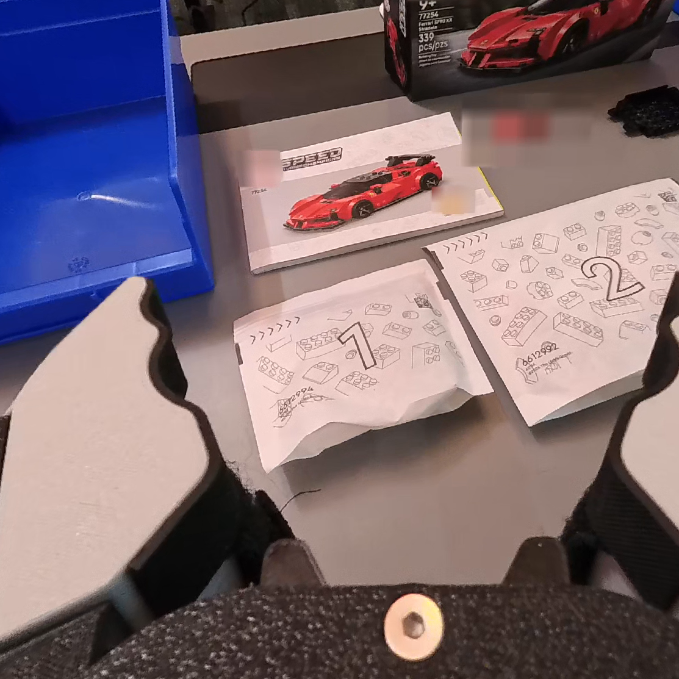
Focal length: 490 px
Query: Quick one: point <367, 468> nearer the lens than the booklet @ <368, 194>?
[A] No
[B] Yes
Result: [B] Yes
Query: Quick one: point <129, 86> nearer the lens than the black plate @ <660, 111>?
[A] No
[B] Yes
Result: [A] No
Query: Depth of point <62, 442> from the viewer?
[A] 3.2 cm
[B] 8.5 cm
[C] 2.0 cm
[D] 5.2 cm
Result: [B] 8.5 cm
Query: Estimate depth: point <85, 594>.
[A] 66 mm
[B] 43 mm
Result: [A] 66 mm
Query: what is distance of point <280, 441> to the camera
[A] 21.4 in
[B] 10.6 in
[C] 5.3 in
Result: [B] 10.6 in
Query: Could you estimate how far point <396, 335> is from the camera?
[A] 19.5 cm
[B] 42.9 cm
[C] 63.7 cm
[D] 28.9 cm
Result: [D] 28.9 cm
